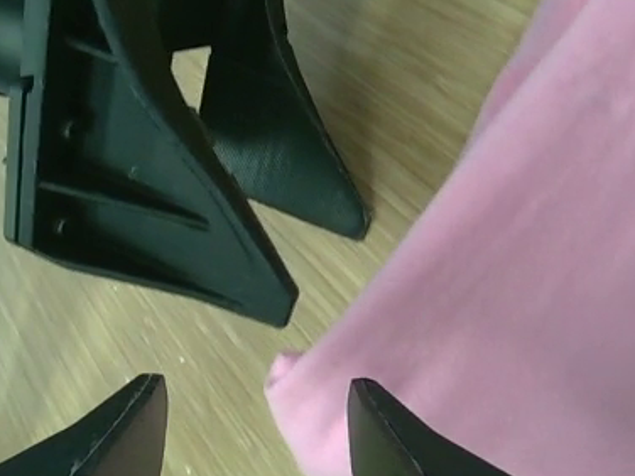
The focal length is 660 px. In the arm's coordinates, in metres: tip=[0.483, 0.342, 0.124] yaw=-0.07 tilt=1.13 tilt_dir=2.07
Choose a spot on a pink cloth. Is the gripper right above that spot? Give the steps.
Pink cloth: at (588, 309)
Spot straight below the gripper: (491, 363)
Error right in the image ≈ 0.036 m
Error up in the image ≈ 0.018 m
Image right, in the arm's axes = (cos(yaw), sin(yaw)) = (cos(-0.07), sin(-0.07)) = (0.998, -0.070)
Image up, in the arm's axes = (-sin(yaw), cos(yaw)) = (0.070, 0.998)
Move = error right × image right + error up × image up = 0.036 × (0.998, -0.070) + 0.018 × (0.070, 0.998) = (0.037, 0.015) m
Target = tip + move = (0.483, 0.342) + (0.037, 0.015) = (0.520, 0.357) m
Distance to move = √(0.037² + 0.015²) = 0.040 m
Lined up (within 0.02 m)? 0.040 ≥ 0.02, so no
